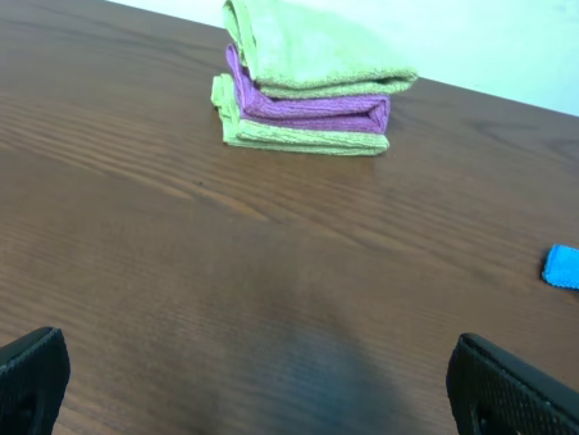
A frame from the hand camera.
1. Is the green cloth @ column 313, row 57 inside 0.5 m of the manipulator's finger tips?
yes
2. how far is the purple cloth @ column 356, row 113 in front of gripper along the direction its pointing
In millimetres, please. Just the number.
304
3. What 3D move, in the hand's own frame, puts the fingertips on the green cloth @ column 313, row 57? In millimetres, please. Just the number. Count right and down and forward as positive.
(+49, -29, +300)
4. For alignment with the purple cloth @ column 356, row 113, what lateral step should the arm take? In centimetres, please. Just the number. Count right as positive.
+9.2
